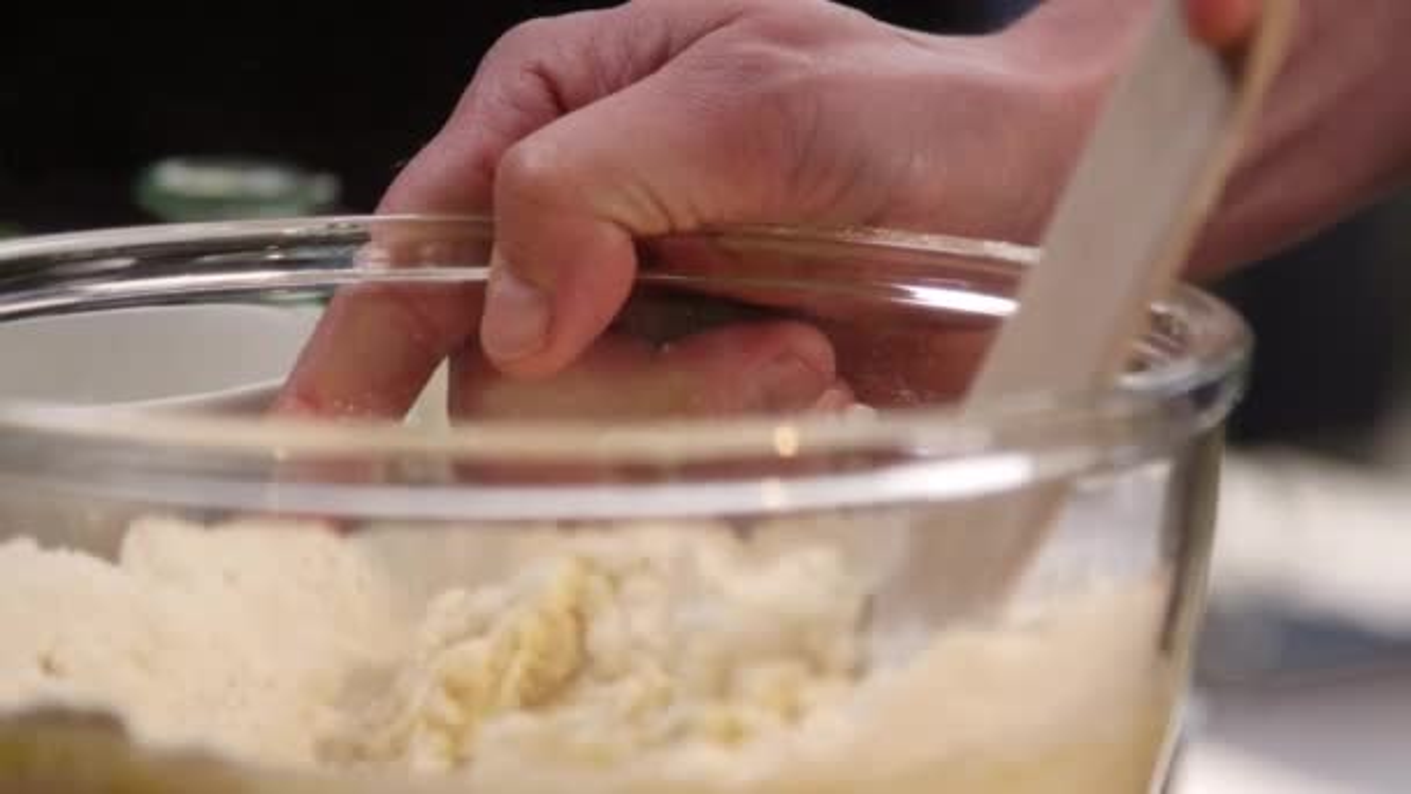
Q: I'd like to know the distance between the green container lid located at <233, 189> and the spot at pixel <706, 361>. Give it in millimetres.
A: About 480 millimetres apart.
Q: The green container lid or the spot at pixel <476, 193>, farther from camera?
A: The green container lid is deeper.
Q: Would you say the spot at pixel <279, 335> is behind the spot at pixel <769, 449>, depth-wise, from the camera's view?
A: Yes.
